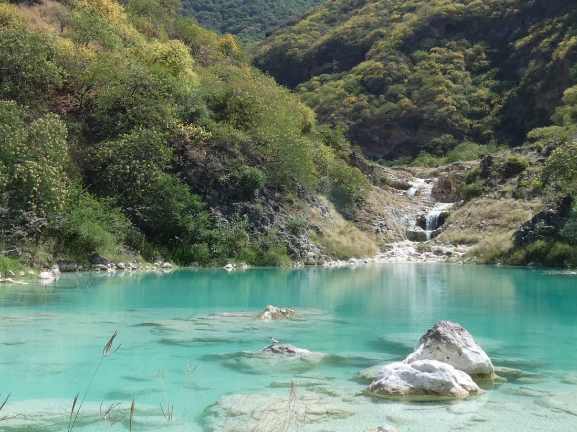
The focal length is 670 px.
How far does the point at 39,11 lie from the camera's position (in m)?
35.9

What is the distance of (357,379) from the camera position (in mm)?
8294

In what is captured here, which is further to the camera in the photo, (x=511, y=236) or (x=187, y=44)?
(x=187, y=44)

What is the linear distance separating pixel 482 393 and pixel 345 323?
5.86 m

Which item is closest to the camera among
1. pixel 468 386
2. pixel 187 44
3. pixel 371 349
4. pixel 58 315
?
pixel 468 386

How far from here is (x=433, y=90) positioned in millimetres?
69715

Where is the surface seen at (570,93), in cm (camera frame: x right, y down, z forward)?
(2257, -987, 5437)

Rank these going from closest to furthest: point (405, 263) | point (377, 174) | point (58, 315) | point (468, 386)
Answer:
point (468, 386) < point (58, 315) < point (405, 263) < point (377, 174)

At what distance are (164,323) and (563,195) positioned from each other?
24433 millimetres

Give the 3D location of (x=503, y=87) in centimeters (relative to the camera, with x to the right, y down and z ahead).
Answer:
(2221, -1340, 6997)

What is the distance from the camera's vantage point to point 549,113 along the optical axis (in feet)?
209

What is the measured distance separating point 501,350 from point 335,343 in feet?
8.49

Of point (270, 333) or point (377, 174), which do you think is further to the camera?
point (377, 174)

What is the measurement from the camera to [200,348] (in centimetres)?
1001

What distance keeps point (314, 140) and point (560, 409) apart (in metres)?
36.3

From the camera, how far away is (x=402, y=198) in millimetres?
48877

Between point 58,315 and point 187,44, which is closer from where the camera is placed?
point 58,315

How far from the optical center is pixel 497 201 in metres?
41.3

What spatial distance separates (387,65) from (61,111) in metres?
52.4

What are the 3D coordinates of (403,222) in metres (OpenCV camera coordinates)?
(7.57, 0.35, 44.82)

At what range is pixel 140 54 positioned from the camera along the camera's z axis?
35.0 meters

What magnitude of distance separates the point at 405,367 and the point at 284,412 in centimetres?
197

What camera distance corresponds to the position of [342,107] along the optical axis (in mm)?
71685
